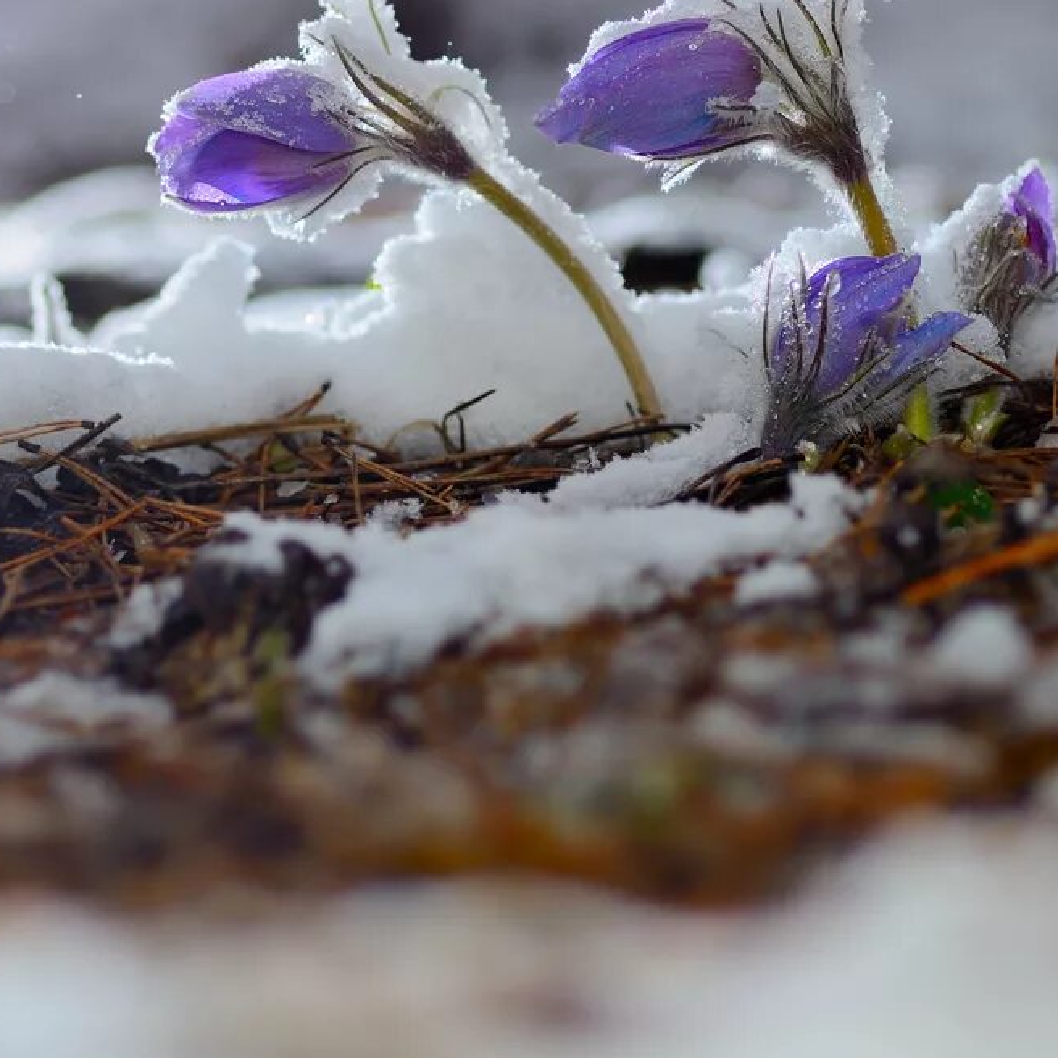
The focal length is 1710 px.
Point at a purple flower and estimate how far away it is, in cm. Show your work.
Pixel: (736, 86)
Edge pixels: (565, 86), (849, 91)
Apparent span = sqrt((849 - 565)**2 + (91 - 86)**2) = 284 px
True span ~ 4.0 cm
Depth = focal length * true span / apparent span = 1710 * 4.0 / 284 = 24.1 cm
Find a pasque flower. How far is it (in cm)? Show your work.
Pixel: (347, 136)
Edge pixels: (197, 83), (637, 345)
Apparent span = sqrt((637 - 197)**2 + (345 - 83)**2) = 512 px
True span ~ 7.4 cm
Depth = focal length * true span / apparent span = 1710 * 7.4 / 512 = 24.7 cm
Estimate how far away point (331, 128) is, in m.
0.244
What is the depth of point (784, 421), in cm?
23.3
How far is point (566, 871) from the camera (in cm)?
14.2
